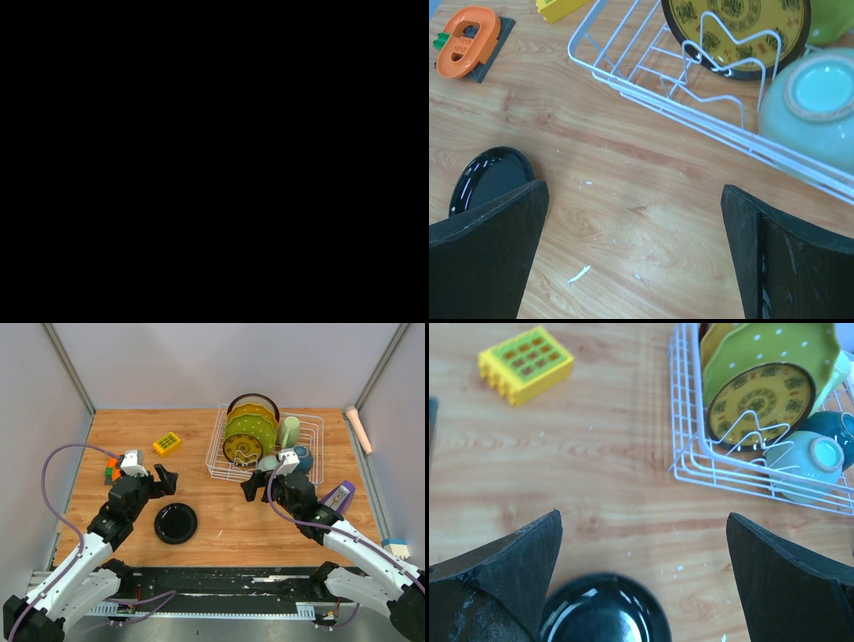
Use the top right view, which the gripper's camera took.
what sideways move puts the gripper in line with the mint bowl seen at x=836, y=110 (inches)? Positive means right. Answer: 5.5
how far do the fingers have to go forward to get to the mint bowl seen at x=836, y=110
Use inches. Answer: 2.8
